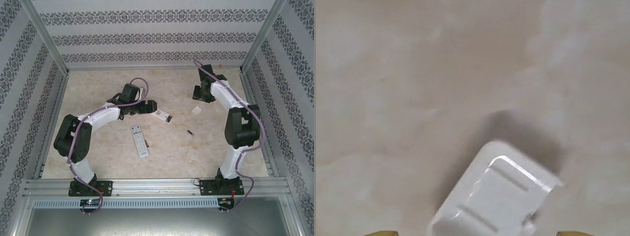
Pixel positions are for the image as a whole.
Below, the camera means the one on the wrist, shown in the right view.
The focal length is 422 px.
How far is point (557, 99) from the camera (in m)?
0.18
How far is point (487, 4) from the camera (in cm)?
18.1
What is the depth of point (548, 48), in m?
0.18
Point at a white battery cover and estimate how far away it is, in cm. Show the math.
Pixel: (494, 206)
Edge pixels: (457, 183), (530, 232)
Span in the image = √((530 - 457)² + (232 - 183)²) = 88 px
Actual span ≈ 3.9 cm
Distance = focal length · actual span / span in the image = 422 · 3.9 / 88 = 18.7 cm
